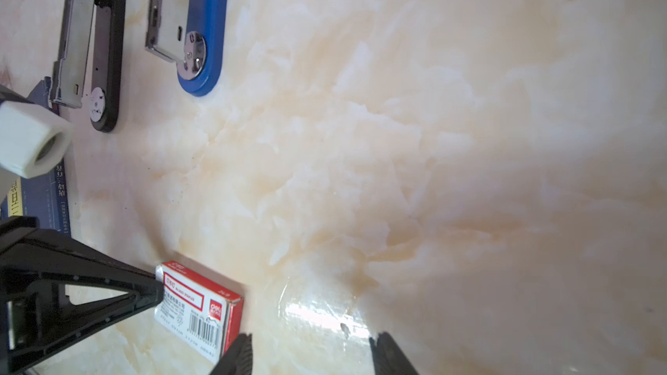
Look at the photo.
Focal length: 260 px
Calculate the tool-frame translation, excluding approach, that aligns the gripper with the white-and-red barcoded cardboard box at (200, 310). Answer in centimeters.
The gripper should go 6.7 centimeters left and 4.3 centimeters down.
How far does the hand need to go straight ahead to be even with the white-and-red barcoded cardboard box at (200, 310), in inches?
Still 2.2 inches.
